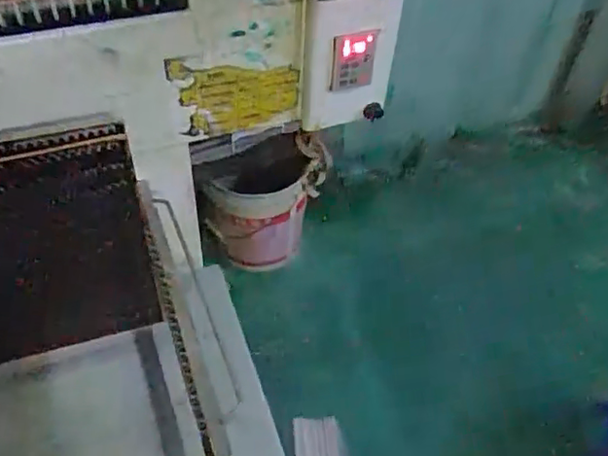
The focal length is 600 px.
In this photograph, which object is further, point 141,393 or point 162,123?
point 141,393

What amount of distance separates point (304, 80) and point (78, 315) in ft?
1.539

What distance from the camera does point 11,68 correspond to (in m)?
0.649

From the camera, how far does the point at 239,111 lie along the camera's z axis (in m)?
0.780

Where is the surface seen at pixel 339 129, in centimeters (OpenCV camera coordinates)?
(9.4, -25.7, 155.8)

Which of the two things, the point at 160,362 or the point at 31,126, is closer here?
the point at 31,126

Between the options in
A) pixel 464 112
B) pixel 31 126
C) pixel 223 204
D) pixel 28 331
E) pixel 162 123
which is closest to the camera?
pixel 31 126

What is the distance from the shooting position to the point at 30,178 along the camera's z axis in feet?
2.209

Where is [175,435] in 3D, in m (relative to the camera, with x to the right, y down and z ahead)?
(-0.180, 0.291, 0.844)

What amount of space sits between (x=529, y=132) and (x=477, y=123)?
0.131 meters

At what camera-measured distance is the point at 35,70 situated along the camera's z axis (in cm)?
66.4

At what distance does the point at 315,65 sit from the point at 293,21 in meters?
0.066

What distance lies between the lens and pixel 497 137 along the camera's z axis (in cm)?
144.5

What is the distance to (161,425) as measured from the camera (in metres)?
0.856

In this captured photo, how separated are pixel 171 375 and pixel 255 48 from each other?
0.489 meters

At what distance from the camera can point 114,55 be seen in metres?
0.672

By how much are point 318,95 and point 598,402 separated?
1.040 meters

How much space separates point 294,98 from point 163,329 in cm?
40.9

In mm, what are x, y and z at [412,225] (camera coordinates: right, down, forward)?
(300, -9, 1651)

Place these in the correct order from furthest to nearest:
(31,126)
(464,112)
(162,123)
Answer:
(464,112), (162,123), (31,126)

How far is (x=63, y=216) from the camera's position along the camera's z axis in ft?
2.396

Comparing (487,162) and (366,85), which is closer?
(366,85)

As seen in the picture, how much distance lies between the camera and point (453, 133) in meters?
1.510
